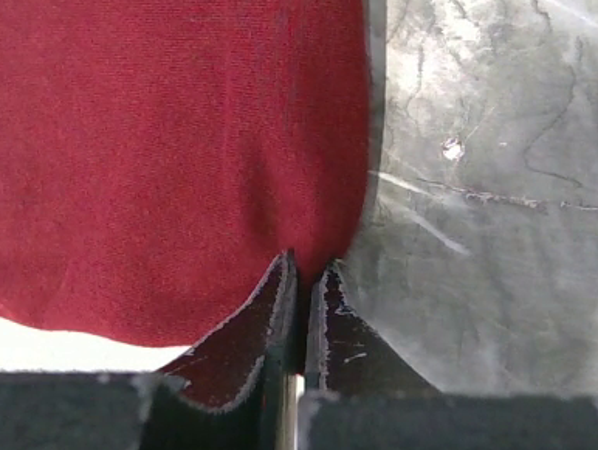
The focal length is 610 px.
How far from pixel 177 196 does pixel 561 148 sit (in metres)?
0.100

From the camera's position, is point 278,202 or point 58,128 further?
point 58,128

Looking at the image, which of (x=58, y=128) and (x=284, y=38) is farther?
(x=58, y=128)

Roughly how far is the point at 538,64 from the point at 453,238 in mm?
41

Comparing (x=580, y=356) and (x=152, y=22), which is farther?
(x=152, y=22)

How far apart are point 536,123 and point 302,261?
0.064 m

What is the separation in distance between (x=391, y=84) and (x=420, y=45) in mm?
11

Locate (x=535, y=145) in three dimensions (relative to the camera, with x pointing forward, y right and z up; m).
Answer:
(0.121, 0.049, 0.016)

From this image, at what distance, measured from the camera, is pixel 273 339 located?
0.312ft

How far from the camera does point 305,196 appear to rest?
0.479 ft

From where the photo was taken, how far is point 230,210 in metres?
0.160

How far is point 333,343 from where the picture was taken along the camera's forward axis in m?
0.092

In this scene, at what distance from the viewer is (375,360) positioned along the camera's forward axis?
0.086 m

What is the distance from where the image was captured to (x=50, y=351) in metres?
0.231

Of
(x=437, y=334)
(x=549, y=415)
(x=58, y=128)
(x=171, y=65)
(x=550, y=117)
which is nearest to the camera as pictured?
(x=549, y=415)

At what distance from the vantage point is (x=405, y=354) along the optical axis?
0.484 feet

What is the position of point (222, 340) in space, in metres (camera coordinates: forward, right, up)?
(0.095, -0.012, -0.018)

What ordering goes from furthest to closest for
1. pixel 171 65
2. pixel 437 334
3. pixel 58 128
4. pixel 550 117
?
pixel 58 128 → pixel 171 65 → pixel 437 334 → pixel 550 117

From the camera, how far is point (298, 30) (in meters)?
0.140

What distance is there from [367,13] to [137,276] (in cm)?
9.8

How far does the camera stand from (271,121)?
0.147 m

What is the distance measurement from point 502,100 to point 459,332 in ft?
0.175

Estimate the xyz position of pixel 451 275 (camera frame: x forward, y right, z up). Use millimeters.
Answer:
(137, 35, -11)
